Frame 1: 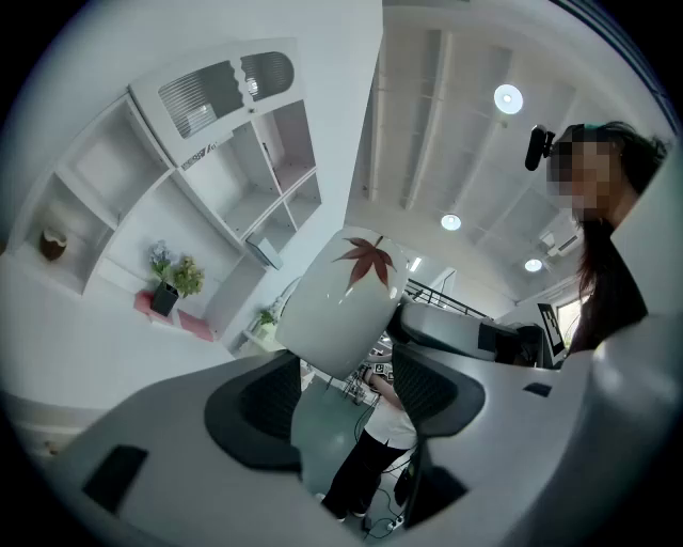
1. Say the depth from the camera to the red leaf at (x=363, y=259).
0.091m
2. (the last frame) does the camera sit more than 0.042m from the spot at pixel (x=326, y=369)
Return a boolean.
true
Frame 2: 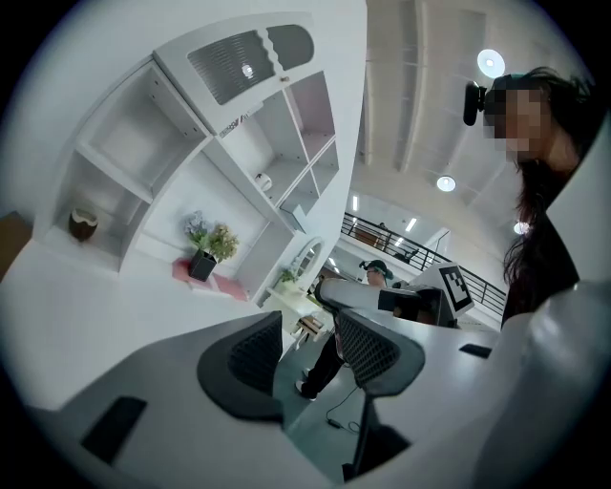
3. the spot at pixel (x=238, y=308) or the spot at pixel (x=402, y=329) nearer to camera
the spot at pixel (x=402, y=329)
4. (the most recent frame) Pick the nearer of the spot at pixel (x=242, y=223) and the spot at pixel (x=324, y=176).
the spot at pixel (x=242, y=223)
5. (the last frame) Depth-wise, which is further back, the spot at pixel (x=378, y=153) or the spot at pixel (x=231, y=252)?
the spot at pixel (x=378, y=153)
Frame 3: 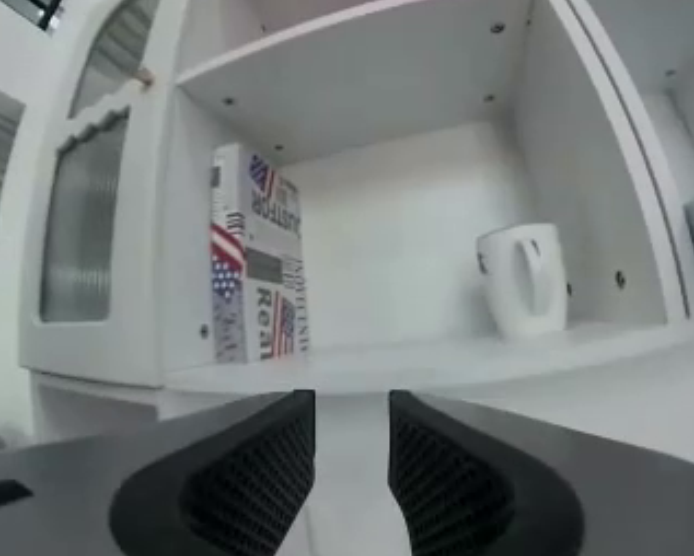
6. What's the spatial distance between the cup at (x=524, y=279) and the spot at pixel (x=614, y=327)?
0.081m
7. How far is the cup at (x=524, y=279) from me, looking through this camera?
0.254m
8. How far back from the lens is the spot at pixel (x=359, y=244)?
0.488m
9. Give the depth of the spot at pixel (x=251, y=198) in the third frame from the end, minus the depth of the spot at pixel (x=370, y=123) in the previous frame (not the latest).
-3.202m
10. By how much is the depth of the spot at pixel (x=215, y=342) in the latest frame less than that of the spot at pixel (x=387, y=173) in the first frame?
4.782m
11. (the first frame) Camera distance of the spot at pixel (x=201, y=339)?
0.629m
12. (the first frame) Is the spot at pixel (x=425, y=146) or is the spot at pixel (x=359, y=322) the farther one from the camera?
the spot at pixel (x=425, y=146)
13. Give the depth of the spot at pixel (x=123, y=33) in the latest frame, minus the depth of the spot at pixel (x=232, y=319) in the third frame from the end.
-0.422m
